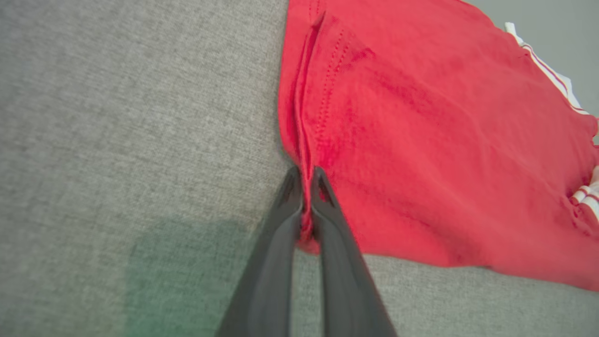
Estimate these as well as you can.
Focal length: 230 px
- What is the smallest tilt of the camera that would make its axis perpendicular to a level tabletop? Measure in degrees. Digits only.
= 24
